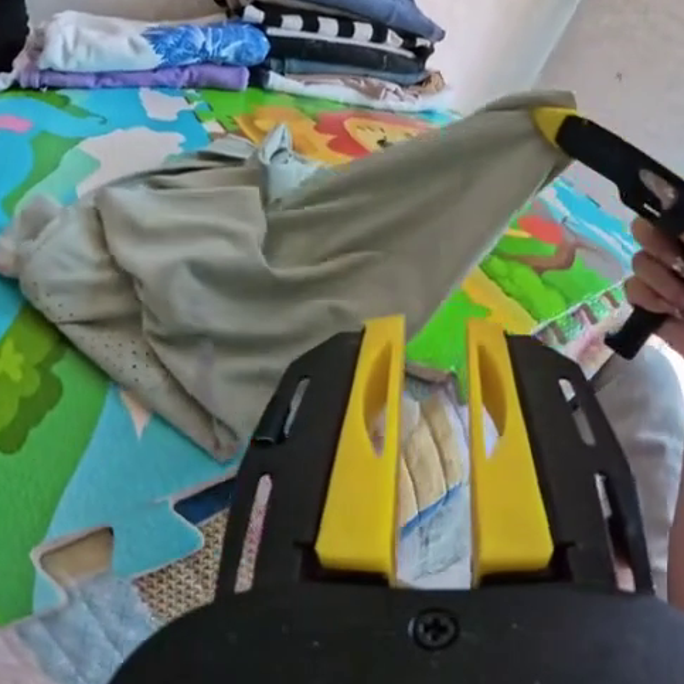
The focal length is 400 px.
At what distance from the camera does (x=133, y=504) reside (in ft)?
0.746

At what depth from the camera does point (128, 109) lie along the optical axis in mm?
577

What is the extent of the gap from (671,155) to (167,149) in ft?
6.591

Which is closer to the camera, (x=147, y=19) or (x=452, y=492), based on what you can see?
(x=452, y=492)

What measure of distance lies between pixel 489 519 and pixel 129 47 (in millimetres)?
868

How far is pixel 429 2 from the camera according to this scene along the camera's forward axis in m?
1.171

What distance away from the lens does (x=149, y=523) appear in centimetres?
22.5

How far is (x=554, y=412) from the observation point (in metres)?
0.079

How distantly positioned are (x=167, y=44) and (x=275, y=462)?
0.831 metres

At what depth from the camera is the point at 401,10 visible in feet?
2.483

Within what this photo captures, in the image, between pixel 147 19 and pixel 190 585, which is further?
pixel 147 19

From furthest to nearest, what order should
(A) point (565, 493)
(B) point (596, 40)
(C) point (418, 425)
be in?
(B) point (596, 40)
(C) point (418, 425)
(A) point (565, 493)

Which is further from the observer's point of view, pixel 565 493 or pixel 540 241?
pixel 540 241

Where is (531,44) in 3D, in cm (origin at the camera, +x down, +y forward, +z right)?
(-153.8, 153.6, 88.5)

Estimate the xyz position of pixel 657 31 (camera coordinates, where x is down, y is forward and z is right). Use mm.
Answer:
(-1483, 1108, 1384)

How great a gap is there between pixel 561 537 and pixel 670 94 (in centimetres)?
216.9

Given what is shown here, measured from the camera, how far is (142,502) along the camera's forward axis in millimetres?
230

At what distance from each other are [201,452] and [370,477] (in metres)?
0.213

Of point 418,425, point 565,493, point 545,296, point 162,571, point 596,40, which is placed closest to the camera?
point 565,493

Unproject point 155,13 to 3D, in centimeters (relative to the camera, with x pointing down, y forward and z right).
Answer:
(-86.2, 83.9, -58.3)

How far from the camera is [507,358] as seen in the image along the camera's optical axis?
95 millimetres

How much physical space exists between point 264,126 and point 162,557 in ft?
2.153

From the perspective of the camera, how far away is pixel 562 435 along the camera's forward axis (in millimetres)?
74
